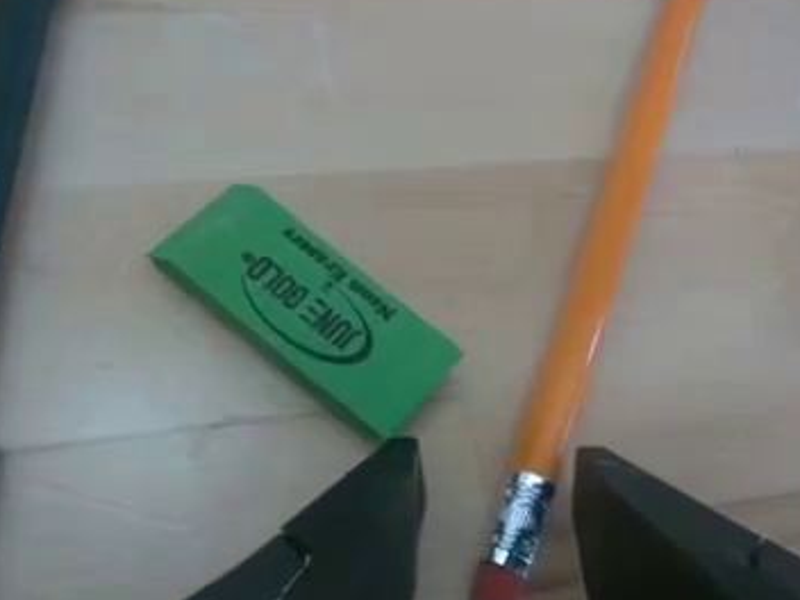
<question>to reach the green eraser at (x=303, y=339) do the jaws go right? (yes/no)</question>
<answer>no</answer>
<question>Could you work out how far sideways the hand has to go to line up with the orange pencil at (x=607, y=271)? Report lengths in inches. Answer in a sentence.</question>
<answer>I need to move sideways to line up with the orange pencil at (x=607, y=271), and the move is 0.7 in right.</answer>
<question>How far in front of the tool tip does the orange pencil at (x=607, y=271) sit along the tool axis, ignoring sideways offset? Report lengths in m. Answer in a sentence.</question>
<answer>The axial distance from the jaws to the orange pencil at (x=607, y=271) is 0.016 m.</answer>
